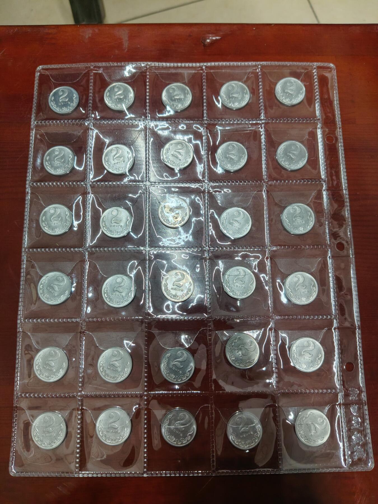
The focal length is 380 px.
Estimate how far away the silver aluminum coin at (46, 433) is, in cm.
20.9
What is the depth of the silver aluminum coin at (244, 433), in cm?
21.0
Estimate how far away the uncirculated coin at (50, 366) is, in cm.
21.6
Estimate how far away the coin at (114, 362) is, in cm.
21.6
